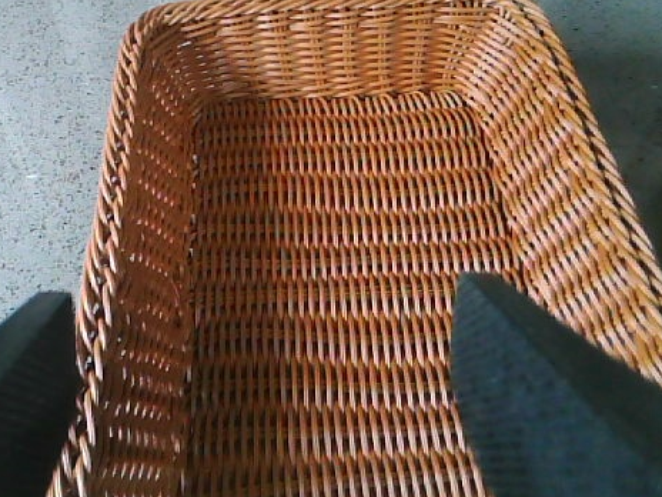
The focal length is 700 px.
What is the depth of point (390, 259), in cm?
36.7
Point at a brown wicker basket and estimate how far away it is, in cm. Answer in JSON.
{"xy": [146, 67], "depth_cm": 40.1}
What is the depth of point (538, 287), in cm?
34.8
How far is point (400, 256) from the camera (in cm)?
36.7
